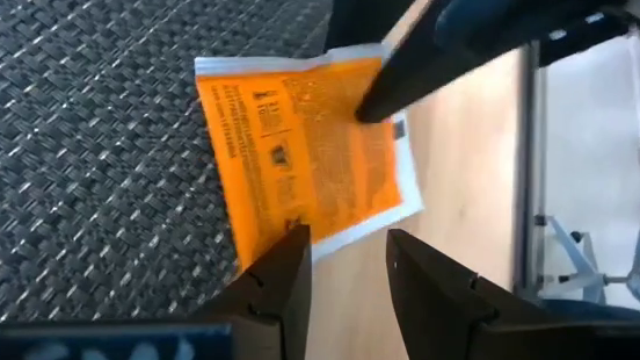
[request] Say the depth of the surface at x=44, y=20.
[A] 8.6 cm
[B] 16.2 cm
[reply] A
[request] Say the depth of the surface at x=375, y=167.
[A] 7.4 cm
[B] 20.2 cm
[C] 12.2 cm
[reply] C
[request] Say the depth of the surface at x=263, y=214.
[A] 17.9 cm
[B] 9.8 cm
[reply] B
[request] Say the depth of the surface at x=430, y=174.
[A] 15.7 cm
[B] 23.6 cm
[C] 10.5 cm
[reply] A
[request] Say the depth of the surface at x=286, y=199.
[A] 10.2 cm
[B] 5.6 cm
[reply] A
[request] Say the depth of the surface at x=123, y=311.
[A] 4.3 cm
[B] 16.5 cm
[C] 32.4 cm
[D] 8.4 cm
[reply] D
